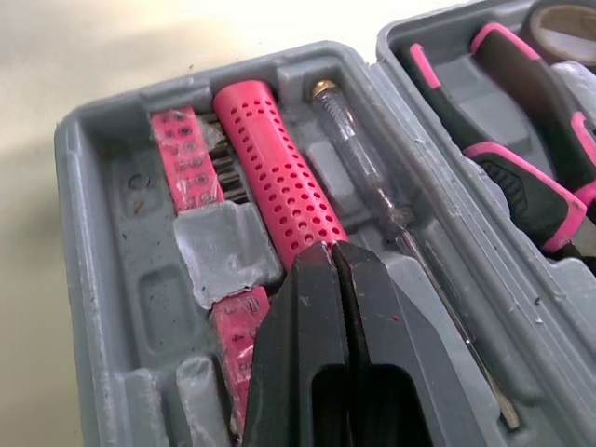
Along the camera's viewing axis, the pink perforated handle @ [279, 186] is 0.12 m out.
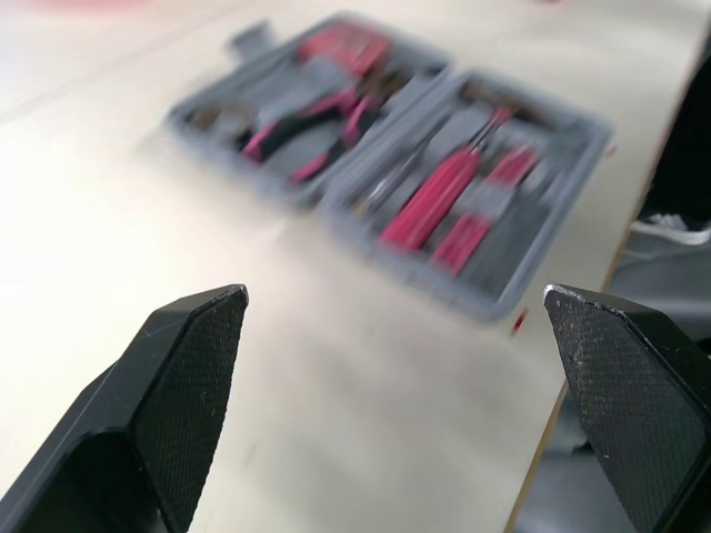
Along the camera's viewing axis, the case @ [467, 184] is 0.27 m out.
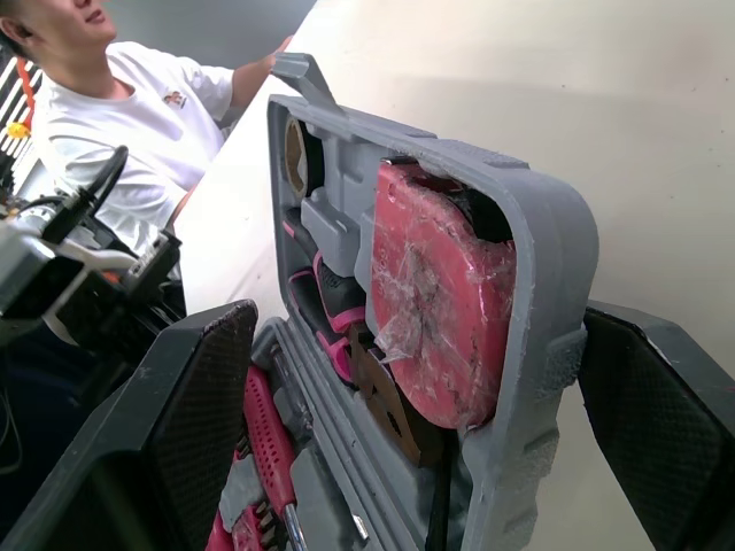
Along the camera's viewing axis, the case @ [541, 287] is 0.07 m out.
